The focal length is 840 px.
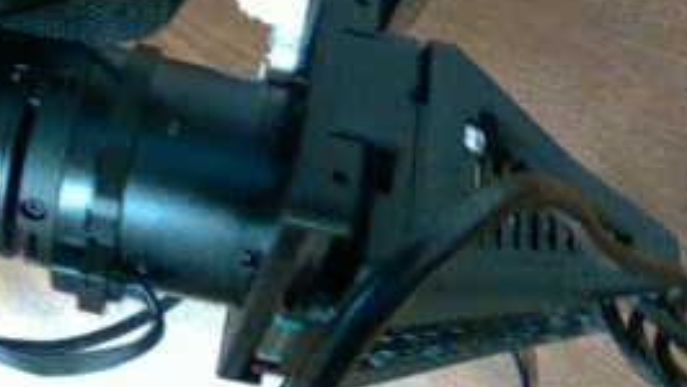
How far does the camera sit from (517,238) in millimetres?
186

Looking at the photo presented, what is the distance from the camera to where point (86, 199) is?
0.17 m

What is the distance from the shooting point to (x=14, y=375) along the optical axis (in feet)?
1.80

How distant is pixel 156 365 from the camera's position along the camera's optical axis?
472mm

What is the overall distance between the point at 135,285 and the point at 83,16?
2.43 inches

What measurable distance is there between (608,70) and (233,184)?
0.23m

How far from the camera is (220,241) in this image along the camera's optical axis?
179 mm

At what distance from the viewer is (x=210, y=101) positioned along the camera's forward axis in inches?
7.17

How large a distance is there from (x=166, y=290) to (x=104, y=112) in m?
0.04

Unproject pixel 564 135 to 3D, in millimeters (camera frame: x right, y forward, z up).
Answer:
(91, 367, 24)

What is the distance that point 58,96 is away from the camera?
0.17 m

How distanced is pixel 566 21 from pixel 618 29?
2.3 centimetres

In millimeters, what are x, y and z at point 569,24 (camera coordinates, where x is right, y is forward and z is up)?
(96, 377, 73)

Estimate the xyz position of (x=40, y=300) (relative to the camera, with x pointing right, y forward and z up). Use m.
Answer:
(-0.207, 0.549, -0.073)

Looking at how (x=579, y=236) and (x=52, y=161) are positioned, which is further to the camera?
(x=579, y=236)

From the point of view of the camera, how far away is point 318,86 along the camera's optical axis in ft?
0.57

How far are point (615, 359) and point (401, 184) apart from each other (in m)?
0.19

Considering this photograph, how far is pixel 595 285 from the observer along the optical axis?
0.20 m

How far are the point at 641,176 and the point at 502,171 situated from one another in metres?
0.16
